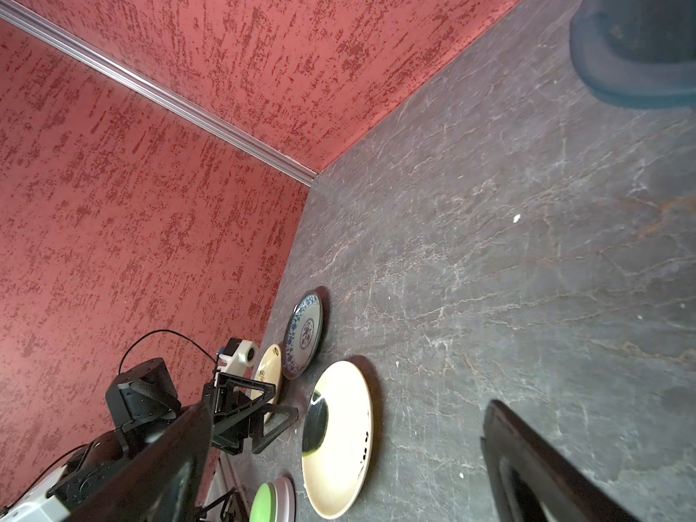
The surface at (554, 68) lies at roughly 28.2 cm from the camera.
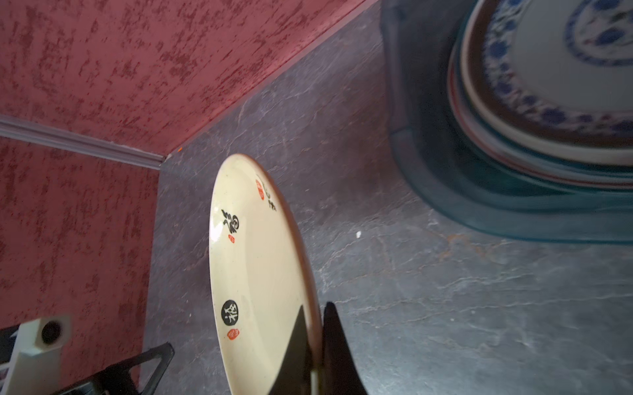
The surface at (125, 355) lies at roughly 59.5 cm from the camera.
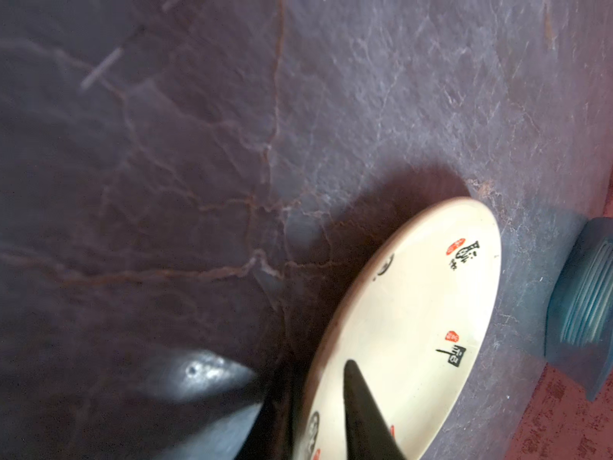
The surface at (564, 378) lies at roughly 62.0 cm from the camera.
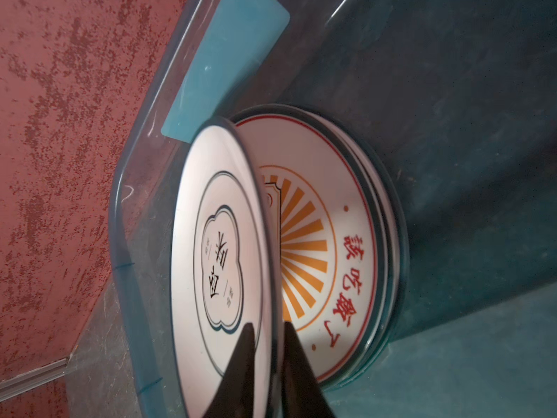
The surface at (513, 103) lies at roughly 12.3 cm from the camera.
